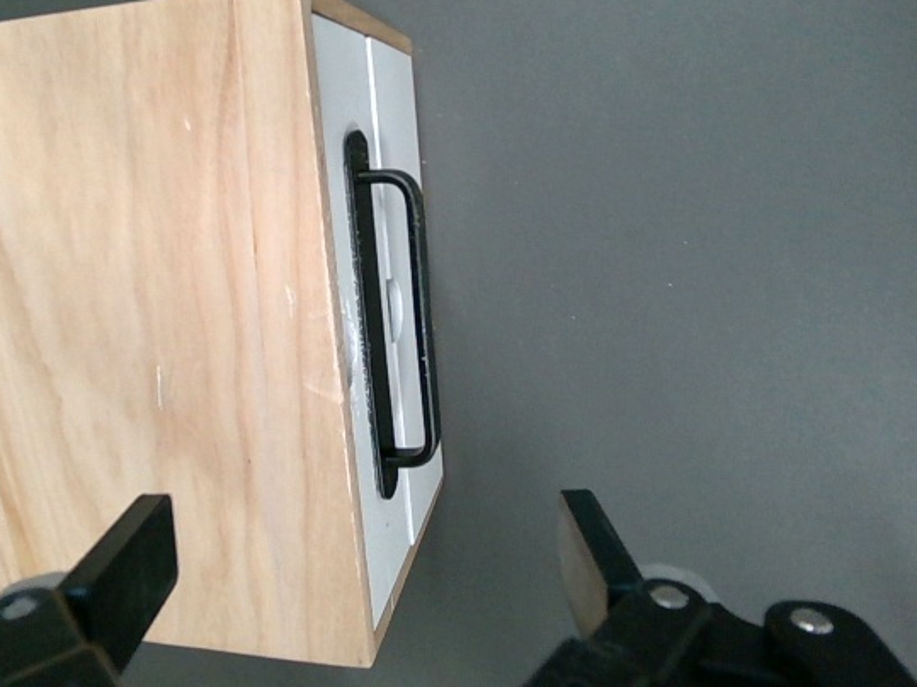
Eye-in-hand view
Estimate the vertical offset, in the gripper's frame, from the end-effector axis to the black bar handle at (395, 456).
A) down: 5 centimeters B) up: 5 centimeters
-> A
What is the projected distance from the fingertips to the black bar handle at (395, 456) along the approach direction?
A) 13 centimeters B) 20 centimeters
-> B
